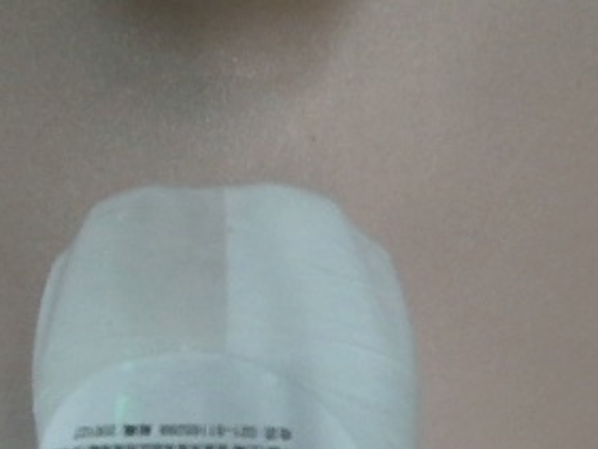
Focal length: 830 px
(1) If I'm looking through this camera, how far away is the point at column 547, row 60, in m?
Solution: About 0.222 m.
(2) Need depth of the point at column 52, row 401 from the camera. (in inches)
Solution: 5.2 in or so.
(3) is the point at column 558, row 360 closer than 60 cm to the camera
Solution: Yes
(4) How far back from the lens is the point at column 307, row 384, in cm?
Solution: The depth is 12.9 cm.
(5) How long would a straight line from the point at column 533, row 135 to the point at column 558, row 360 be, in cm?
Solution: Just about 12.3 cm.
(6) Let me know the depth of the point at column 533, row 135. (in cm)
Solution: I'd say 24.0 cm.
